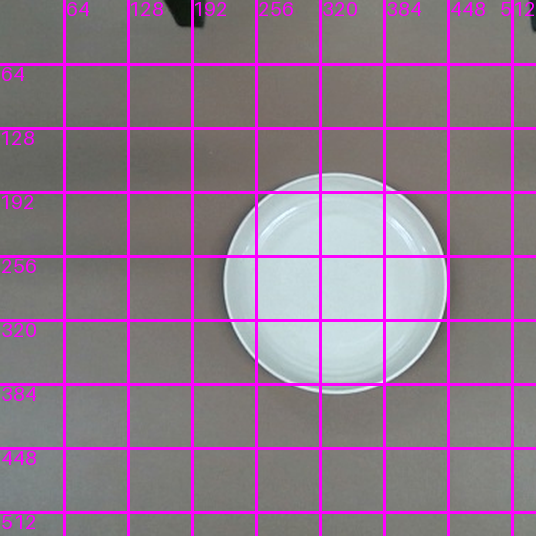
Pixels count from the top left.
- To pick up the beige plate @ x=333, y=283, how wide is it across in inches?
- About 7.8 inches.
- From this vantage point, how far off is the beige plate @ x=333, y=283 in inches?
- About 20.0 inches.
